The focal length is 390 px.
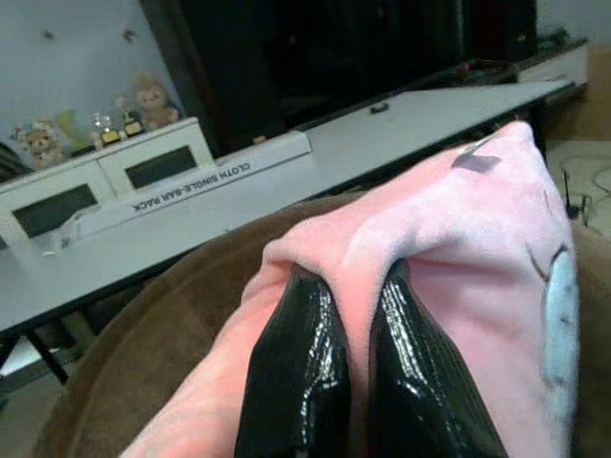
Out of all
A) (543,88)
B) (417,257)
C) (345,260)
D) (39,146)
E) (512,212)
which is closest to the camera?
(345,260)

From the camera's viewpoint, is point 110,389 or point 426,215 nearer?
point 426,215

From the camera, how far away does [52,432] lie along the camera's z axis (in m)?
0.494

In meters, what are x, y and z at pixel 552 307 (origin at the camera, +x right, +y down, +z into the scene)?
(0.085, 0.028, 0.135)

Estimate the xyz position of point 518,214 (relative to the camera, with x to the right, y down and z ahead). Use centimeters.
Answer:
(7.7, -0.5, 14.1)

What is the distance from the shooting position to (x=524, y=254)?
128mm

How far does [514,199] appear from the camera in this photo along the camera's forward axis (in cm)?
14.8

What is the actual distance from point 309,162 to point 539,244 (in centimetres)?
86.0

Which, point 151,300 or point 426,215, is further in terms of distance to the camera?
point 151,300

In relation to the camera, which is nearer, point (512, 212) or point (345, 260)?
point (345, 260)

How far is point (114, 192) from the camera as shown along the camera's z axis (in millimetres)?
1287

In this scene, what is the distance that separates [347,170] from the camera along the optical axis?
84.6 centimetres

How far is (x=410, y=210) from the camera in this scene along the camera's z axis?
0.345 ft

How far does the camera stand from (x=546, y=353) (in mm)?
127

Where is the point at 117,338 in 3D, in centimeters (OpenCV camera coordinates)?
(-27.7, 16.1, 57.0)

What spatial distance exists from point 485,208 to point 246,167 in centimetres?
97.1

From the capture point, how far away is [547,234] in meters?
0.149

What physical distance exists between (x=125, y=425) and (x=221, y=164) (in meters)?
0.707

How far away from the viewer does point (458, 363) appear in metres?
0.064

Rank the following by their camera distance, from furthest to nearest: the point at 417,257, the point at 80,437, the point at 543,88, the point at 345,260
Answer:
the point at 543,88 → the point at 80,437 → the point at 417,257 → the point at 345,260

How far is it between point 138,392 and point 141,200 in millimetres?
617

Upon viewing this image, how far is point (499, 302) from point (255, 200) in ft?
2.476
